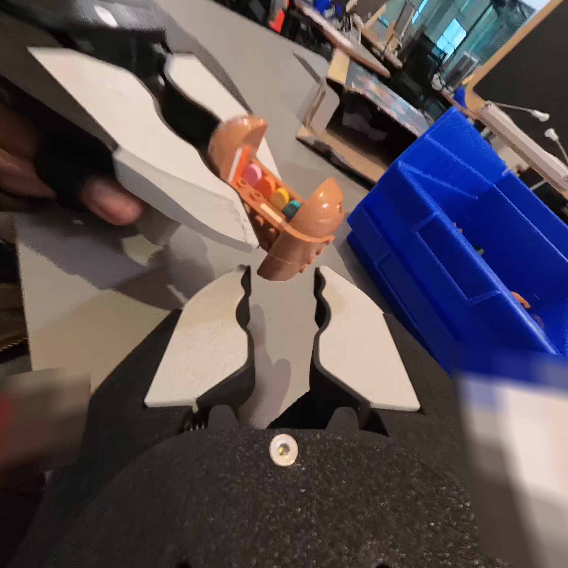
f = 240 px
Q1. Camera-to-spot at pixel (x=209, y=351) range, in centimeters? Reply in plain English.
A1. The spot at pixel (x=209, y=351) sits about 7.6 cm away.

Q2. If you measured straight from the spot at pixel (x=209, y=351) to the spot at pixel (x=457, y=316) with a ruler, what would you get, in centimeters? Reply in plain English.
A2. Estimated: 21.5 cm.

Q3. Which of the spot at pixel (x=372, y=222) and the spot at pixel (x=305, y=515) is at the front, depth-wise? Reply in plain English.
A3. The spot at pixel (x=305, y=515), it seems.

